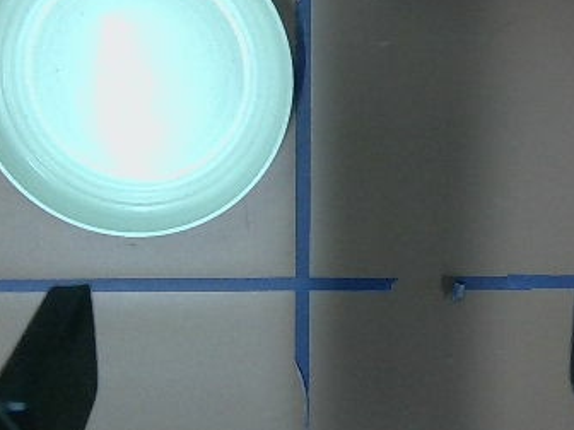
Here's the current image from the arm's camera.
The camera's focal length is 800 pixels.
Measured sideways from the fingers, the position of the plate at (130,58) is 10.8 centimeters to the left.
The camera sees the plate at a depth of 49.1 centimeters.
